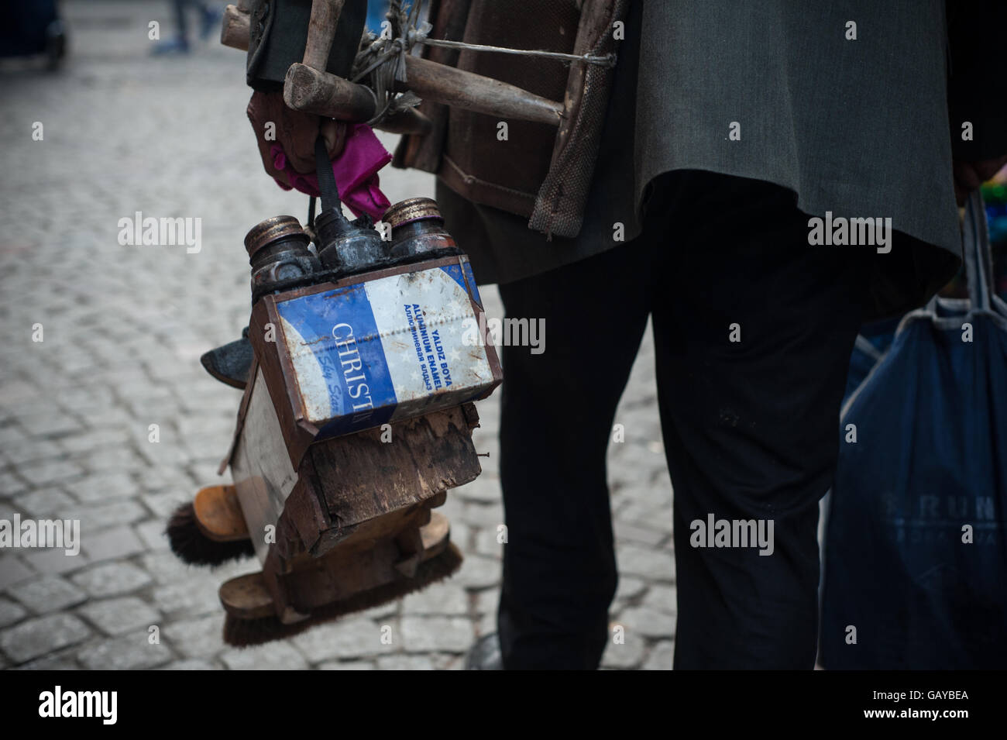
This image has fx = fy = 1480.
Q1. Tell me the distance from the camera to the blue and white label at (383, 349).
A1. 137 centimetres

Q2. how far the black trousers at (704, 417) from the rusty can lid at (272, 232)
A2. 50 centimetres

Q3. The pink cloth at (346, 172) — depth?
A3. 150 centimetres

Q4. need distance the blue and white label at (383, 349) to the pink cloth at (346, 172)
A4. 23 centimetres

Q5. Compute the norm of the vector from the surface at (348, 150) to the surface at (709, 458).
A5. 50 centimetres

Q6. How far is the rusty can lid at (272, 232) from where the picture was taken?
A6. 142 centimetres

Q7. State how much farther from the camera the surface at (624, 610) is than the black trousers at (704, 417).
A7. 68 centimetres

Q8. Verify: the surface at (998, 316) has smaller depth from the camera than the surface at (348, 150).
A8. no

